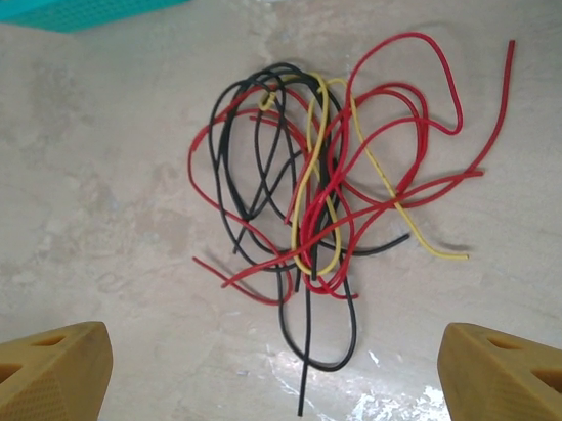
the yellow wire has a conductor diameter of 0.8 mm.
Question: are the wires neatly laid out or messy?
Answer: messy and tangled up

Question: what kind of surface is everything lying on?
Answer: it's a flat, pale beige-grey surface with a mottled look.

Question: i need the depth for the spot at [325, 399]
Answer: Roughly 292 millimeters

Question: Distance from camera: which is greater, the beige counter seen at [71, 158] or the spot at [272, 140]?
Answer: The beige counter seen at [71, 158]

Question: The spot at [387, 94] or the spot at [224, 252], farther from camera?
Answer: The spot at [224, 252]

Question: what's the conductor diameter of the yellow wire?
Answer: the yellow wire's conductor diameter is 0.8 mm.

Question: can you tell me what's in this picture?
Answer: a tangled pile of red, black and yellow wires lies on a pale mottled surface, with part of a teal object at the top left and two tan gripper fingers at the bottom corners.

